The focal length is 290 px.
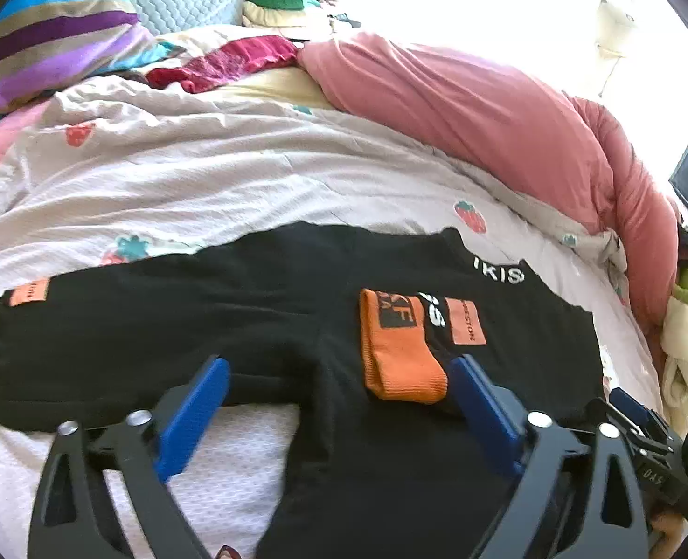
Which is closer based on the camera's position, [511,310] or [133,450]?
[133,450]

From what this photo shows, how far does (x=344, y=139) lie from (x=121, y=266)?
319 millimetres

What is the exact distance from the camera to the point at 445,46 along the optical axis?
1.361ft

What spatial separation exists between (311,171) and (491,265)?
9.75 inches

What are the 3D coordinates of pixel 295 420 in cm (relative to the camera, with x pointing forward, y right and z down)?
(15.1, -2.8, 8.2)

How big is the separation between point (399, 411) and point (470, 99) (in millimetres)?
498

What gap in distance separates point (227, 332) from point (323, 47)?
647mm

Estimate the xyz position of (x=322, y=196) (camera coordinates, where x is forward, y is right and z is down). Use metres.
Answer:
(0.305, -0.024, -0.090)

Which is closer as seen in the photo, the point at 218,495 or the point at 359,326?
the point at 218,495

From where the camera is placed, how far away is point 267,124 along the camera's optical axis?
0.338m

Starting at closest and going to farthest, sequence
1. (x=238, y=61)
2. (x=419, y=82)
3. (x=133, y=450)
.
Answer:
(x=133, y=450), (x=419, y=82), (x=238, y=61)

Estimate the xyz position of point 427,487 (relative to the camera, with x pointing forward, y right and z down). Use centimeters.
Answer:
(13.5, 5.1, 12.5)

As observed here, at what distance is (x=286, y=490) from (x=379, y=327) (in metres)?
0.128

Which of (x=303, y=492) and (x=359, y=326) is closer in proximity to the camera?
(x=303, y=492)

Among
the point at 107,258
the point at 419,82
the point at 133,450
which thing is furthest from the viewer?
the point at 419,82

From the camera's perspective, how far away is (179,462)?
0.207 feet

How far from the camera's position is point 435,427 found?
16.9cm

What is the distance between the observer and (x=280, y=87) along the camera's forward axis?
53.5cm

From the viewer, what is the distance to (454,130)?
437 mm

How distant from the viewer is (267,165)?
0.305m

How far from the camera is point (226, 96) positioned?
1.455ft

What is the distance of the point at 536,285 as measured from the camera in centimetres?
32.6

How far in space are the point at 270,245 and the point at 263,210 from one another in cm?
6.3
